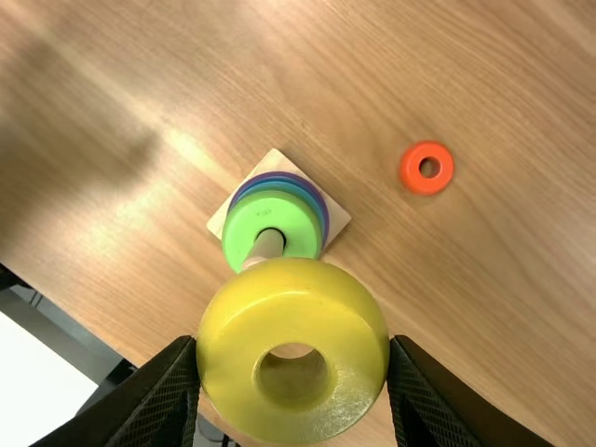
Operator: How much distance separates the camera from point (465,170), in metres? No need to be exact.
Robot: About 0.30 m.
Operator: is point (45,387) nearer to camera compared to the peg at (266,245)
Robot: nope
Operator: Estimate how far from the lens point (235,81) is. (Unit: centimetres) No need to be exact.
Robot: Its depth is about 29 cm.
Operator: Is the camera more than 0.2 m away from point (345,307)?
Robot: nope
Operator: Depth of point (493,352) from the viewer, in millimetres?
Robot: The camera is 323 mm from point (493,352).
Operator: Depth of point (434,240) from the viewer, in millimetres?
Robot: 310 mm from the camera.
